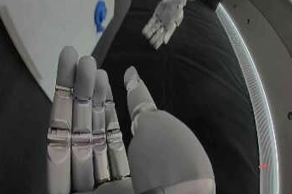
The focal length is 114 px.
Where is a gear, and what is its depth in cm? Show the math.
Pixel: (99, 16)
Opposite edges: (100, 0), (100, 32)
Apparent span = 32 - 0 = 32 px
Actual span: about 7.5 cm
Distance from the camera = focal length * actual span / apparent span = 114 * 7.5 / 32 = 26.7 cm
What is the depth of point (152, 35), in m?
0.362
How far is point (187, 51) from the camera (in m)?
1.067
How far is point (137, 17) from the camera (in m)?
1.191
